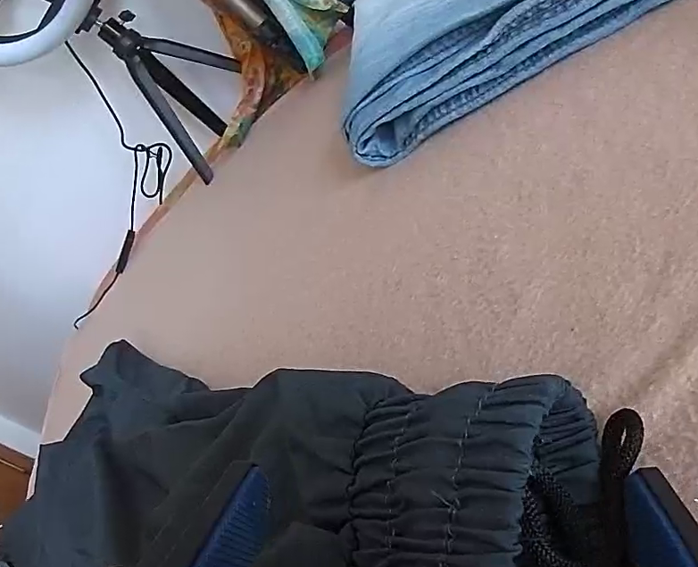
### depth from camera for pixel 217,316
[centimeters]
About 34.8 centimeters

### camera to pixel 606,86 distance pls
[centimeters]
About 18.6 centimeters

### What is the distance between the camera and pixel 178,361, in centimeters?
About 36.4 centimeters

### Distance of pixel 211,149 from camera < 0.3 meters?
No

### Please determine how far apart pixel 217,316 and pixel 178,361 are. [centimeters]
About 4.7 centimeters

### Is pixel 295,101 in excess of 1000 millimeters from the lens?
No

